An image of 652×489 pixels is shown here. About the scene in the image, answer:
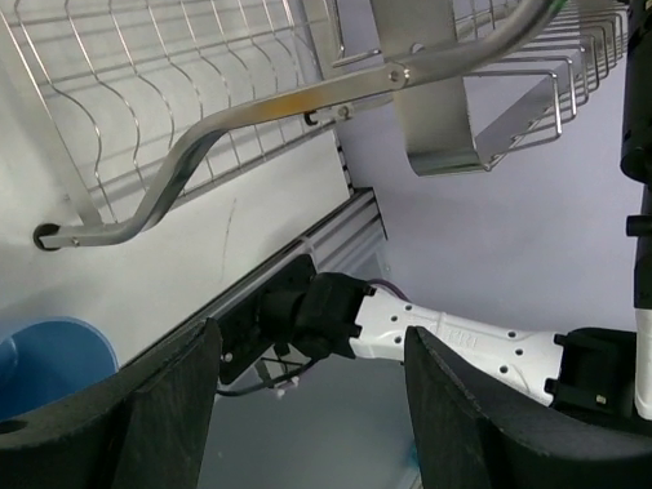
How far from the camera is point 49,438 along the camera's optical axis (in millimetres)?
66

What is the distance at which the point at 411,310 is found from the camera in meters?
0.509

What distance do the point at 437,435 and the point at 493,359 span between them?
376 mm

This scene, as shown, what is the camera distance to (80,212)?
391 millimetres

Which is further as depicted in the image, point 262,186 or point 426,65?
point 262,186

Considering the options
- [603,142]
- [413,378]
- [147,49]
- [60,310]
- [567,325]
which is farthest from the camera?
[567,325]

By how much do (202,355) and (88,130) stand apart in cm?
39.0

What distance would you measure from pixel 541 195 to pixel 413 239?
0.213m

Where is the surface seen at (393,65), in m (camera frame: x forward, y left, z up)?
(0.178, -0.023, 0.062)

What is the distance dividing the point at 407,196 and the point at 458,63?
0.616 meters

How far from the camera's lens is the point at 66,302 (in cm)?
43.4

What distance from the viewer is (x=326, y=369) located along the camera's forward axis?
712 mm

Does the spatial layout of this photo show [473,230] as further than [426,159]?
Yes

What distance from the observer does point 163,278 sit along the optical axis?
510 mm

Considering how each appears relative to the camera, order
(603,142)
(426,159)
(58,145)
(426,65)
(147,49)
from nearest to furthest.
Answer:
(426,65) → (426,159) → (58,145) → (147,49) → (603,142)

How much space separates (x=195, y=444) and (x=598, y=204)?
2.091ft

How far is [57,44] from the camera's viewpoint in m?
0.432

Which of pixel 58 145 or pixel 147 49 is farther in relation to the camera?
pixel 147 49

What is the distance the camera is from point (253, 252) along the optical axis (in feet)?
2.008

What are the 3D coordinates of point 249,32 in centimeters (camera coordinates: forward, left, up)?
(59.3, 8.7, 24.2)

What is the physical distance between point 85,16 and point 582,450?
0.509 metres

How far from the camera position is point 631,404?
1.261 ft

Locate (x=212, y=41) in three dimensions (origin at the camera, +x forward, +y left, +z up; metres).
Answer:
(0.554, 0.122, 0.217)
